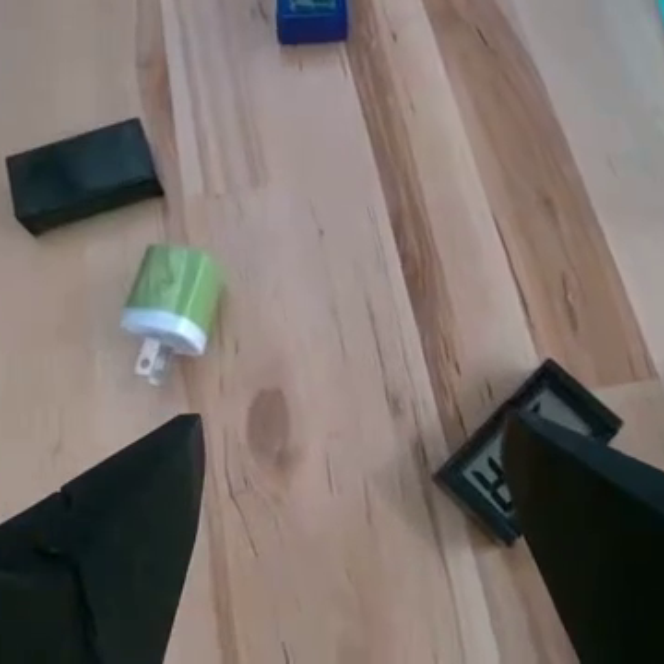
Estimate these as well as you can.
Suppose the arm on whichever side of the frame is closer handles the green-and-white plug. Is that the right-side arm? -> No
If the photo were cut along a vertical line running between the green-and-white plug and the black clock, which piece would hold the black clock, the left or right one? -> Right
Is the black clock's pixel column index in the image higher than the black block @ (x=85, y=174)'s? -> Yes
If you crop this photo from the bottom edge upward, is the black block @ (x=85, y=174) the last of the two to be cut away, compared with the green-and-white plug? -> Yes
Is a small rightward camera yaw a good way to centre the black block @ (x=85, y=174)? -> No
